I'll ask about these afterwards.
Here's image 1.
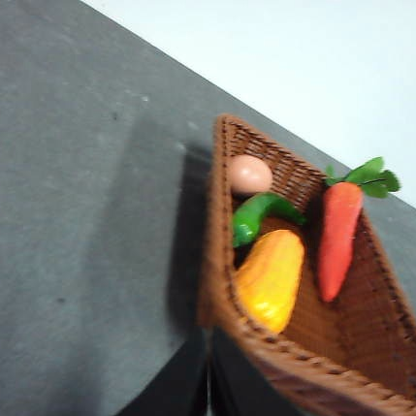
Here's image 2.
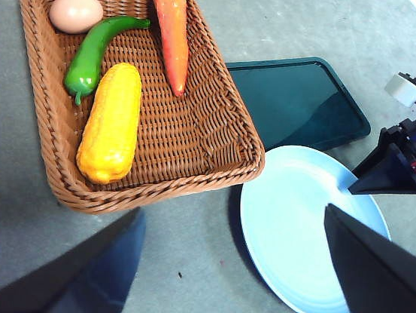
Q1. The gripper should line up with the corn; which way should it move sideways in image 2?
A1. left

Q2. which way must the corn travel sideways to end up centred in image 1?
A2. left

